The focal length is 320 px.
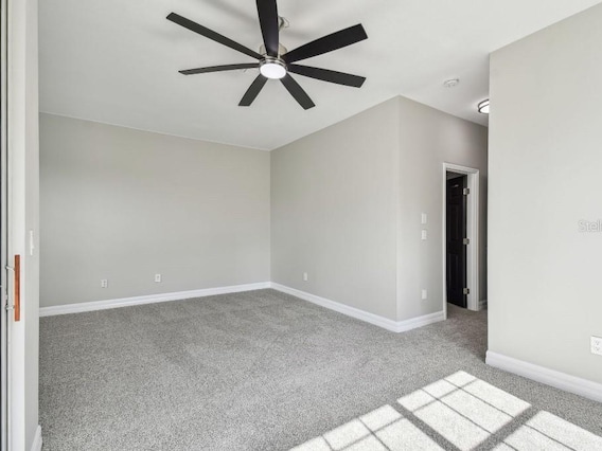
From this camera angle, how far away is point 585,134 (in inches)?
87.9

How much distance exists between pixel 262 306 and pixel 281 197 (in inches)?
79.5

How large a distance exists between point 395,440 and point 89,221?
15.1ft

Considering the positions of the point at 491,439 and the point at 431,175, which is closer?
the point at 491,439

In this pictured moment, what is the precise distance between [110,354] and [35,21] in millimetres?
2661

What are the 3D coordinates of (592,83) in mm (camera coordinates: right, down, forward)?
(2019, -985, 2208)

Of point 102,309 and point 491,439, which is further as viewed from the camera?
point 102,309

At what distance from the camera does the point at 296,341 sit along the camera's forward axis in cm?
334

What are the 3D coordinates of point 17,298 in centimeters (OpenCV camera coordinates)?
(-113, 29, 128)

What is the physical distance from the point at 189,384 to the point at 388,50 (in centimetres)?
315

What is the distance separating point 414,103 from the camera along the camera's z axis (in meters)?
3.77

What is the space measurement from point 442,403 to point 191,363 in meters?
2.02

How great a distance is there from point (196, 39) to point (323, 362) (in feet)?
9.56

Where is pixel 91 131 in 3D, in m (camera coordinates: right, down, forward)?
(-2.94, -1.31, 4.50)

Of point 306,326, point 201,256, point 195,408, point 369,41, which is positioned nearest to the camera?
point 195,408

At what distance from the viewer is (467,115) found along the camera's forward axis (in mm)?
4184

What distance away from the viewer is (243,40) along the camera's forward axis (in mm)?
2625

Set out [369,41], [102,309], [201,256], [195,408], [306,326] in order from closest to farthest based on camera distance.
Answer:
[195,408] → [369,41] → [306,326] → [102,309] → [201,256]

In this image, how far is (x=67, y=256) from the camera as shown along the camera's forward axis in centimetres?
433

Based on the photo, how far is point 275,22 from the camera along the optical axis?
1896 mm

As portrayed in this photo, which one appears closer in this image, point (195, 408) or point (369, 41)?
point (195, 408)

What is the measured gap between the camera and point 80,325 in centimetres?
380

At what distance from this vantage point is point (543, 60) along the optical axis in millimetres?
2455
